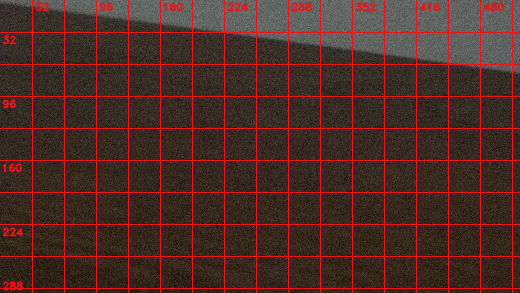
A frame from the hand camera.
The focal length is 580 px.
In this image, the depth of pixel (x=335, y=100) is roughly 0.51 meters.
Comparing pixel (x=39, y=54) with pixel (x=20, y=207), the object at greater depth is pixel (x=39, y=54).
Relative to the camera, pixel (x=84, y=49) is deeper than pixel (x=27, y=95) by 0.08 meters.
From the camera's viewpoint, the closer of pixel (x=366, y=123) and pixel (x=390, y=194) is pixel (x=390, y=194).
